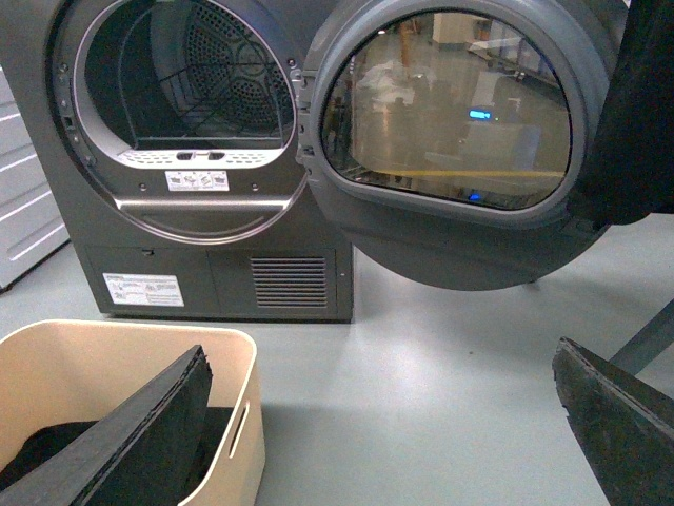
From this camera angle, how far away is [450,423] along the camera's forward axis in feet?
2.388

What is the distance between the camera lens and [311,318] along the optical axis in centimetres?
95.6

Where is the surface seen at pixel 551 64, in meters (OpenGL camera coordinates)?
(0.225, 0.204, -0.438)

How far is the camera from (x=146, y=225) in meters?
0.841

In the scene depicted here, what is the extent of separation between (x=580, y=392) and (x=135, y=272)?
0.946 meters

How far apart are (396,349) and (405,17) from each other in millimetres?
625

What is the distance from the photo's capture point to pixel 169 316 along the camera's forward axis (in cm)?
98.7

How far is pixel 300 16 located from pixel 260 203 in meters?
0.328

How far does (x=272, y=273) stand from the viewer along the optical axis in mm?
887

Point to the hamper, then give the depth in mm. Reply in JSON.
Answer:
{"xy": [244, 423], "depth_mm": 503}

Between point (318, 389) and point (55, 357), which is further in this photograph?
point (318, 389)

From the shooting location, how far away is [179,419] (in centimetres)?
8.3

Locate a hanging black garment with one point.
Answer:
(642, 117)

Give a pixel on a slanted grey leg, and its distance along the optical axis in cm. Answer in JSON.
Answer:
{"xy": [648, 335], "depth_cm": 72.2}

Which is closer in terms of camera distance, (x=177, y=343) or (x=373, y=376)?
(x=177, y=343)

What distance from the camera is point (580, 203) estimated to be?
1.562ft

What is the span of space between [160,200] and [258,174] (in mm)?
205

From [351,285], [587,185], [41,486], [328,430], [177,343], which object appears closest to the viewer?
[41,486]

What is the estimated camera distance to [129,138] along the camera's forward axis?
0.830 metres

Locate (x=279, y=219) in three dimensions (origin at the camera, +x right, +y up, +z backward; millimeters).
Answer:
(-113, 75, -817)
